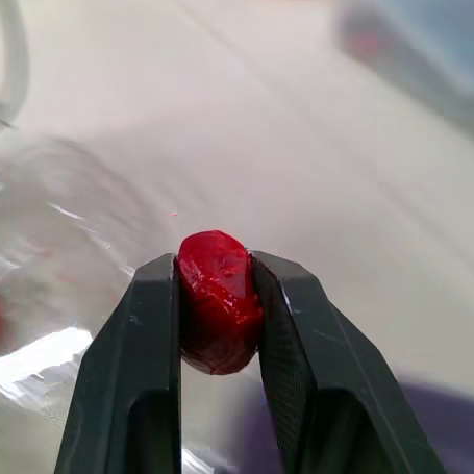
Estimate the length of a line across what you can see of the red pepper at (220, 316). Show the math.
Actual size ~ 3.3 cm
Edge pixels: (217, 231), (223, 374)
Size in pixels = sqrt((223 - 217)**2 + (374 - 231)**2) = 143 px
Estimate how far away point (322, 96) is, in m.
0.39
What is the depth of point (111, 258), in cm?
30.1
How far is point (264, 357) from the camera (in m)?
0.08
